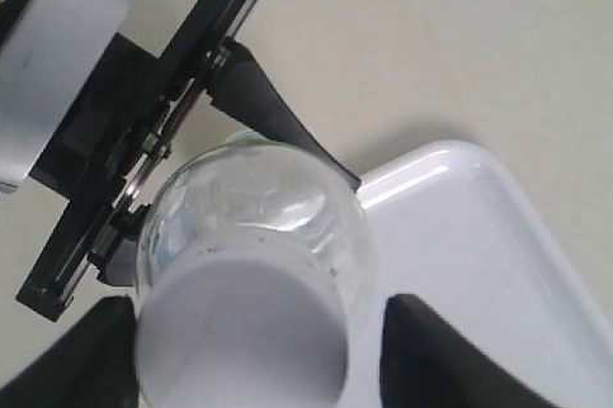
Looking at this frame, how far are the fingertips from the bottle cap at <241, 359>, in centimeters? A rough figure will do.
2 cm
